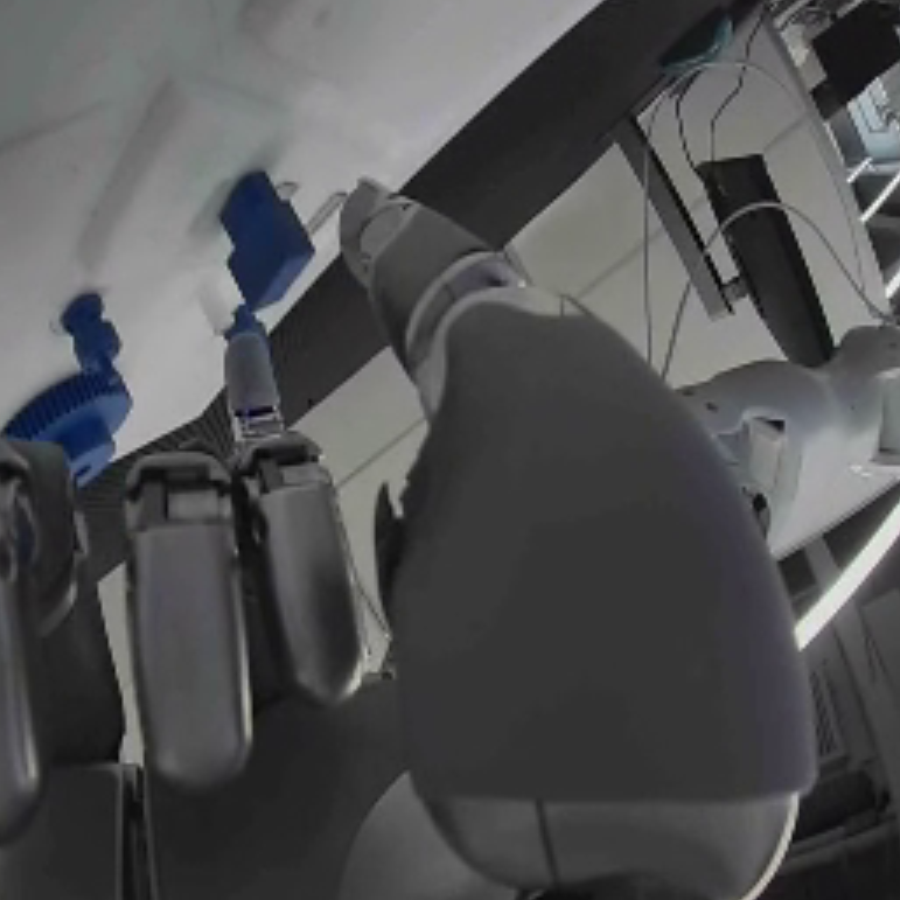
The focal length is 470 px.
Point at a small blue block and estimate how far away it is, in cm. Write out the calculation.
Position in the image: (267, 239)
Endpoints: (233, 252), (296, 221)
Size in the image = √((296 - 233)² + (252 - 221)²) = 70 px
Physical size ≈ 2.0 cm
Distance from the camera = focal length × physical size / size in the image = 470 × 2.0 / 70 = 13.4 cm
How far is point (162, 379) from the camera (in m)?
0.226
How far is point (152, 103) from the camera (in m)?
0.083
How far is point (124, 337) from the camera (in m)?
0.160
